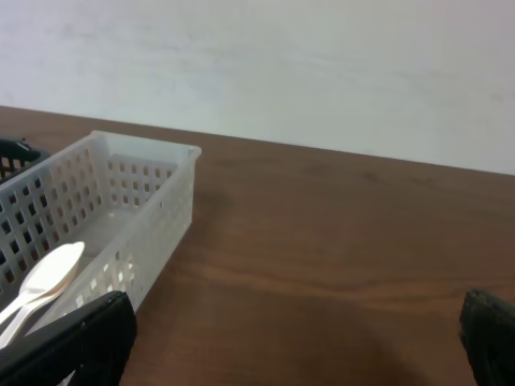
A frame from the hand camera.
Is the gripper currently to the right of the white spoon at x=49, y=272, so that it must move left? Write 1 for yes and 0 for no. -> 1
If the hand keeps moving straight where it points, how far until the fingertips are level with the white basket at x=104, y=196? (in cm) Leave out the unit. -> 28.1
What is the depth gap between the gripper fingertips and the white spoon at x=49, y=272, along the approach direction only? (in cm) Leave out the unit. -> 15.9
The gripper must shift which way to line up with the white basket, left or right? -> left
